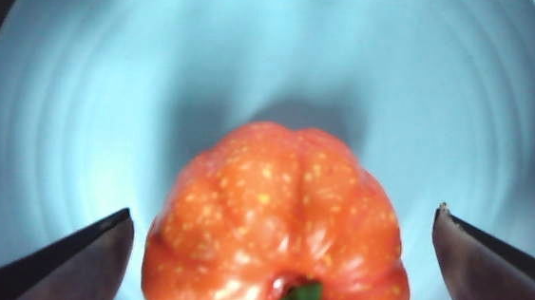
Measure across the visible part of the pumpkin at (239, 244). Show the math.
True span ≈ 7.0 cm
Edge pixels: (147, 244), (401, 244)
Span in pixels = 401 - 147 = 254 px
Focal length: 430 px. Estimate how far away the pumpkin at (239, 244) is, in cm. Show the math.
Distance = focal length · true span / span in pixels = 430 · 7.0 / 254 = 11.9 cm
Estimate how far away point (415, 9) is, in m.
0.160
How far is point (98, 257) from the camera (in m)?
0.107
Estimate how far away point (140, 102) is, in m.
0.162
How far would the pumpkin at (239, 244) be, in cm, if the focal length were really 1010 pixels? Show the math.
Distance = focal length · true span / span in pixels = 1010 · 7.0 / 254 = 27.8 cm
